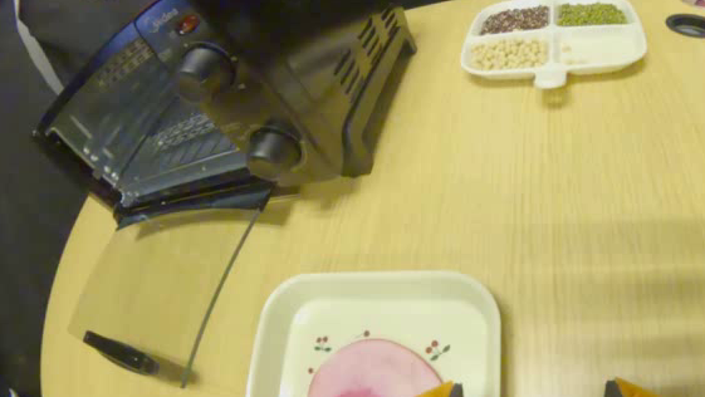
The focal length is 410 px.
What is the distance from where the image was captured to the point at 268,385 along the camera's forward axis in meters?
0.232

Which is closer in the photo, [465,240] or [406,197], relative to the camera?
[465,240]

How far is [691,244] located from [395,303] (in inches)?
6.75

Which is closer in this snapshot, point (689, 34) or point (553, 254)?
point (553, 254)

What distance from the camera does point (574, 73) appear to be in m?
0.271

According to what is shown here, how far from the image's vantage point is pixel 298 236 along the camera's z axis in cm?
31.3

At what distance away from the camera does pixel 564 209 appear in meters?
0.208

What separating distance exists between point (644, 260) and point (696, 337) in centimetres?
5.5

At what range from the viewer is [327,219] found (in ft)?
1.010

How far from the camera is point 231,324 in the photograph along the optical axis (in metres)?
0.298

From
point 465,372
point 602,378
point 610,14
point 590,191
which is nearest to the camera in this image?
point 602,378

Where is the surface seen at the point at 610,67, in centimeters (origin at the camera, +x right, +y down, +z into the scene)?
(17.8, -11.8, 24.2)

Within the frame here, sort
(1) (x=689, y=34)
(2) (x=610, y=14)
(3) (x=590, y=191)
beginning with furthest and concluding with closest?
1. (2) (x=610, y=14)
2. (1) (x=689, y=34)
3. (3) (x=590, y=191)

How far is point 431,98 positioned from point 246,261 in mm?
219

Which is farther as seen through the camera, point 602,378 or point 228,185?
point 228,185

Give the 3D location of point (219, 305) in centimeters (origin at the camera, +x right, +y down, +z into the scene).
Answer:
(-11.9, 9.3, 31.9)

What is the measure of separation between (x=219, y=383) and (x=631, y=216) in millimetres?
313

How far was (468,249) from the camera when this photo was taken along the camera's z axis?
0.742 ft

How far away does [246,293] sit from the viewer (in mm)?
308

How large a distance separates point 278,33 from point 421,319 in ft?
0.682

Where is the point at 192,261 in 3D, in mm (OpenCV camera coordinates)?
(-163, 62, 374)

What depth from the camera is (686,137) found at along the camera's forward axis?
190mm

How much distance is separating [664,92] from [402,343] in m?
0.267
